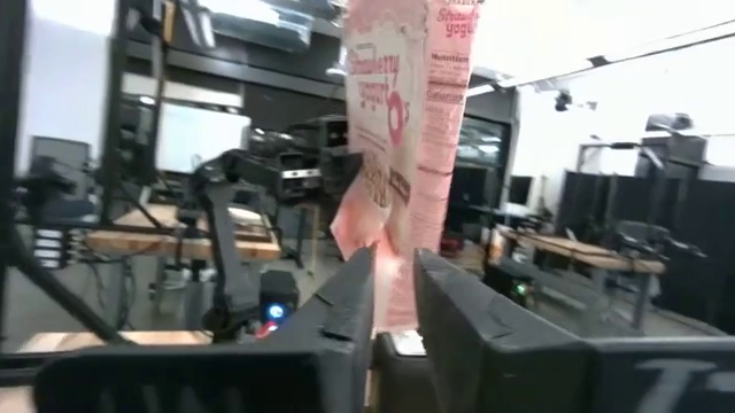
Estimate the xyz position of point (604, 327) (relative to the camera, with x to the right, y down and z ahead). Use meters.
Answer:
(2.040, 1.063, 3.164)

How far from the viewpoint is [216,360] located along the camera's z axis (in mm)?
34

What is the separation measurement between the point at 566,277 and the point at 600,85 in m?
2.112

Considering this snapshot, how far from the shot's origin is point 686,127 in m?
3.642

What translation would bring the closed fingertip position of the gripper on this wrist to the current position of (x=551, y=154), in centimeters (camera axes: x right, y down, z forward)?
(203.6, -55.5, 398.6)

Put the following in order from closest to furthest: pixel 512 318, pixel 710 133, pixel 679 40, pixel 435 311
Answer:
pixel 512 318
pixel 435 311
pixel 679 40
pixel 710 133

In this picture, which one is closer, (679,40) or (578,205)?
(679,40)

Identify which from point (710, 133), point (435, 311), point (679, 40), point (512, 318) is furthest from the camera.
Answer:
point (710, 133)

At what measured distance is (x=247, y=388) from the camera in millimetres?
35

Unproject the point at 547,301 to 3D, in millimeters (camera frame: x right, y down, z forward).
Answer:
(1743, 941, 3573)

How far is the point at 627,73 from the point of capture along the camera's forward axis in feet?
12.467

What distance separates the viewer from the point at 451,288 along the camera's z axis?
8.0cm

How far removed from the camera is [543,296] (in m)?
3.657

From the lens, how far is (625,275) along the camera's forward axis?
10.465 feet

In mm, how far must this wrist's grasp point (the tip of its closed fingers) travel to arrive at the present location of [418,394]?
473

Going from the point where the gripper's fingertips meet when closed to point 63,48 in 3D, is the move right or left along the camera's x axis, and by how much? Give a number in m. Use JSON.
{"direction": "left", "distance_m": 2.281}

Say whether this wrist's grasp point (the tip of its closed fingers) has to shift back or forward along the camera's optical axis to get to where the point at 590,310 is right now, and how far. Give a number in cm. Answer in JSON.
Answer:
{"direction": "forward", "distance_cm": 301.5}

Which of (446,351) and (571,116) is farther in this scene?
(571,116)

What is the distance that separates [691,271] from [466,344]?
4874 millimetres

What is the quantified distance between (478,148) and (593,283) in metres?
1.907

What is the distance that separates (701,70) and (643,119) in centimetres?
60.2

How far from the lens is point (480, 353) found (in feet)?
0.210

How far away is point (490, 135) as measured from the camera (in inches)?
170.93

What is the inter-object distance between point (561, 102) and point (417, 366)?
4320 millimetres

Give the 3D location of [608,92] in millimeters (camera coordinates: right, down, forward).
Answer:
(2540, -1159, 3884)

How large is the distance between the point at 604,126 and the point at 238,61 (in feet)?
12.331

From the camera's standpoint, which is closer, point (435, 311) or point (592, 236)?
point (435, 311)
